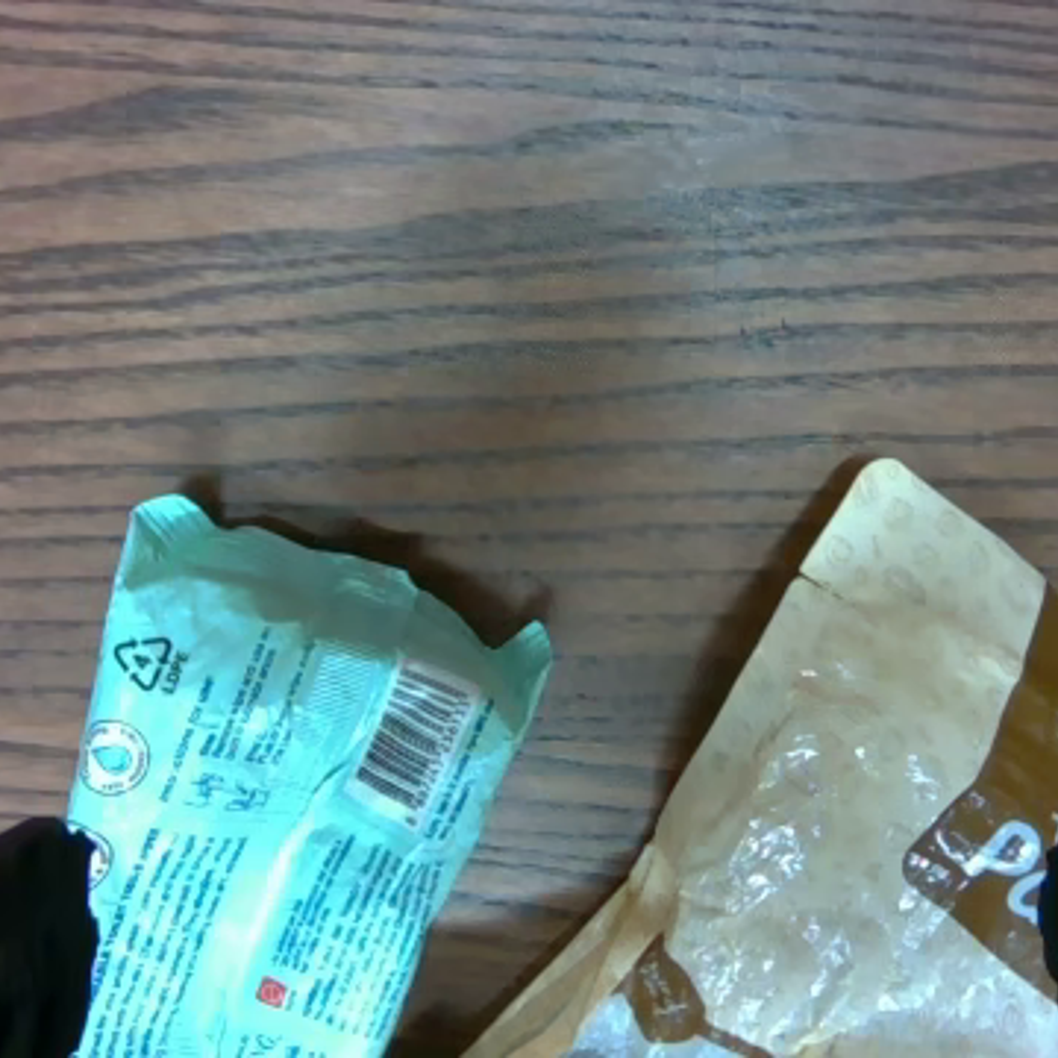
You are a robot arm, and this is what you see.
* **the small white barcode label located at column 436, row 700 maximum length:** 0.029 metres
